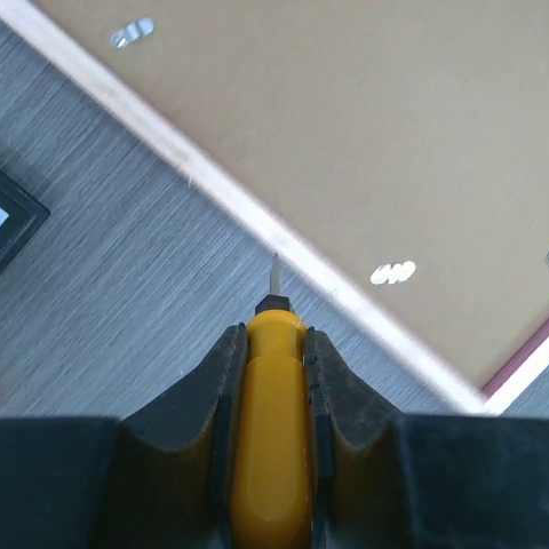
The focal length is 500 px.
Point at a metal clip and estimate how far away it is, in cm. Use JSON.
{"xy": [394, 272], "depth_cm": 30.3}
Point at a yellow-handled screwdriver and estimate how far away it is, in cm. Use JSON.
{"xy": [275, 423], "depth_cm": 9.5}
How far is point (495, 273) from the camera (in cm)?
31.0
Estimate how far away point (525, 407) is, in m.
0.345
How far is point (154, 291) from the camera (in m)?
0.298
